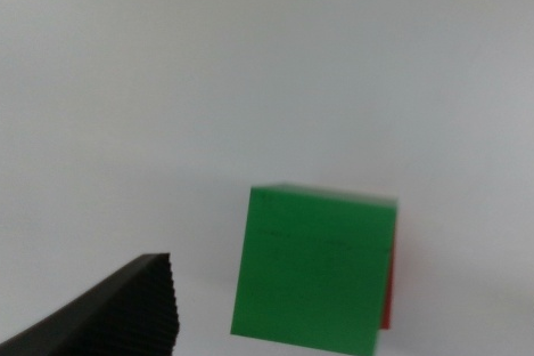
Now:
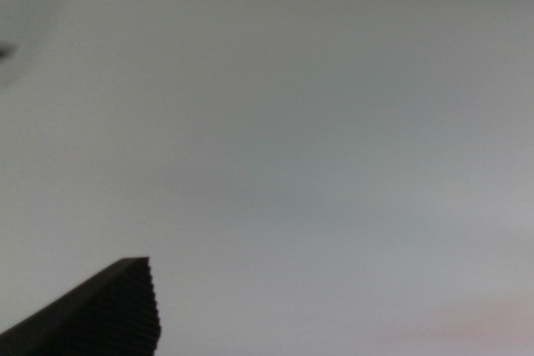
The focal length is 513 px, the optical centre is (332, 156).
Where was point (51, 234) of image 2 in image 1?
[303, 15]
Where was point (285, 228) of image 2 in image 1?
out of view
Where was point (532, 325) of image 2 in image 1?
out of view
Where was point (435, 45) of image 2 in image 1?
out of view
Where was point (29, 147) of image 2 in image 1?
out of view
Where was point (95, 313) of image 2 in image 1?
on the gripper
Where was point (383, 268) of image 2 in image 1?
out of view
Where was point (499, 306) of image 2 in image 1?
out of view
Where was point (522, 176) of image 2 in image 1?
out of view
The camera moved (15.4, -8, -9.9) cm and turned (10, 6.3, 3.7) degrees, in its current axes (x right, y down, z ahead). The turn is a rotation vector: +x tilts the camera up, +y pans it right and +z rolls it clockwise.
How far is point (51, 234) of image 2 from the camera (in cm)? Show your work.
Same point in image 1: (303, 15)
Lens distortion: small
Without the rotation = (303, 15) rotated by (-10, -6.3, -3.7) degrees = (241, 111)
Shift in x = 241 − 51 = 190 px
Pixels from centre = 241 − 332 = -91 px
Depth = (focal length × move right − pixels from centre × move ahead) / shift = (513 × 15.4 − (-91) × (-9.9)) / 190 = (7900.2 − 900.9) / 190 = 6999.3 / 190 = 36.8 cm
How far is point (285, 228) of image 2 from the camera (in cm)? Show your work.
Same point in image 1: out of view, so can't triangulate
Depth ≈ 37.3 cm
